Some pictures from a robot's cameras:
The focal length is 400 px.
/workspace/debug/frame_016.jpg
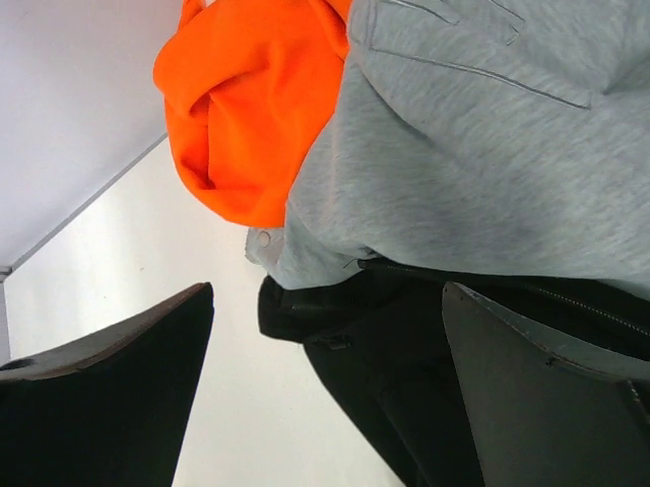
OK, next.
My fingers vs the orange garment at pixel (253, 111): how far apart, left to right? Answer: 6.8 centimetres to the left
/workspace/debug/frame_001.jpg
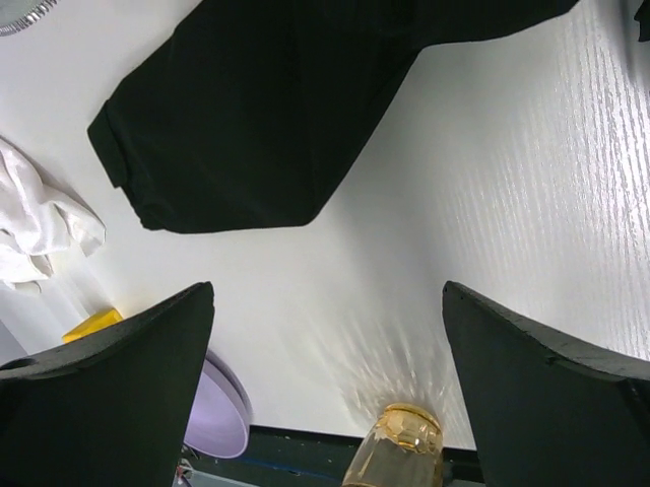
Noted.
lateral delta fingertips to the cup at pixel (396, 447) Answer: 5.9 centimetres to the right
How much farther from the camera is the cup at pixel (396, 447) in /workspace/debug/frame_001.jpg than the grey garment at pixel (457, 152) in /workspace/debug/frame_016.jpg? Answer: 16.1 centimetres
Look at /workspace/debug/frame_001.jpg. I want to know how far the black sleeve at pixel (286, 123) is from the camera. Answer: about 24.9 centimetres
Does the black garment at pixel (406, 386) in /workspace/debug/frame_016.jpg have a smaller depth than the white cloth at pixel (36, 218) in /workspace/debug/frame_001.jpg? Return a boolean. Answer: true
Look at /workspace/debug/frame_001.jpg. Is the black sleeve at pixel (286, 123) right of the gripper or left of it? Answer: left
